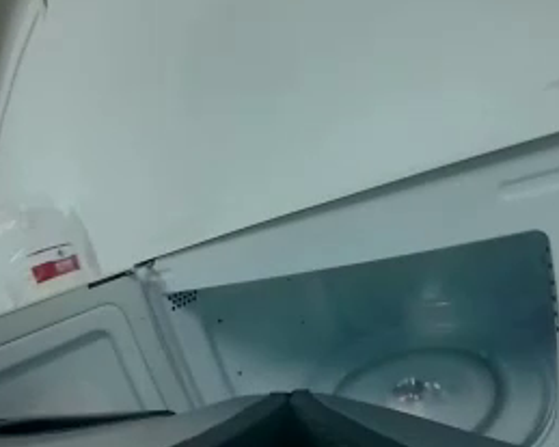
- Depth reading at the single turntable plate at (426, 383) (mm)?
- about 293 mm
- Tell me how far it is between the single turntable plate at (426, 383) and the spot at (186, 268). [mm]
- about 259 mm
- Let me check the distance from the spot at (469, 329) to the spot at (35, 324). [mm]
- about 428 mm
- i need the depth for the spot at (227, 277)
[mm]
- about 213 mm
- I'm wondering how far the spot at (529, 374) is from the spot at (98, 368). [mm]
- about 381 mm
